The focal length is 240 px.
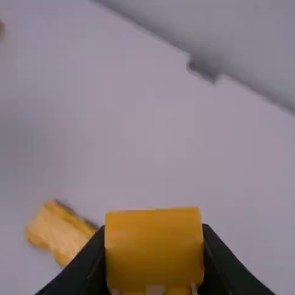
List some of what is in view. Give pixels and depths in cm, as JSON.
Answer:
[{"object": "yellow block", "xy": [154, 253], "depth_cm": 7.4}]

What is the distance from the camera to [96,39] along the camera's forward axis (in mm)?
502

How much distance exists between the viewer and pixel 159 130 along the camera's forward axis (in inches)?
16.37

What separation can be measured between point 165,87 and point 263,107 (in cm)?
18.7

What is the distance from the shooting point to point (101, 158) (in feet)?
1.296

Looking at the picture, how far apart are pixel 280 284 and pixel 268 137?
22.7cm

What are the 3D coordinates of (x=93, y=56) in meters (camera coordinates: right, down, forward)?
(-0.107, -0.181, 0.483)

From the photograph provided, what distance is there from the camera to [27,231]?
1.094 feet

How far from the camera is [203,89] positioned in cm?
45.3

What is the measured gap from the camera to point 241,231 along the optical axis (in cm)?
34.7

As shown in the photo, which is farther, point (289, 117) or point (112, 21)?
point (112, 21)

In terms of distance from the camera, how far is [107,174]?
15.11 inches

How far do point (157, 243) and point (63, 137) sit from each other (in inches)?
14.47

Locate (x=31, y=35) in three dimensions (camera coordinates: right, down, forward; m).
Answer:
(-0.241, -0.232, 0.506)

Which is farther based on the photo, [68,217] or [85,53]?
[85,53]

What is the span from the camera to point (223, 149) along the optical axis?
40.2 centimetres

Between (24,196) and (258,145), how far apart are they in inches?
15.23

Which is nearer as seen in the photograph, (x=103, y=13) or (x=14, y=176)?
(x=14, y=176)
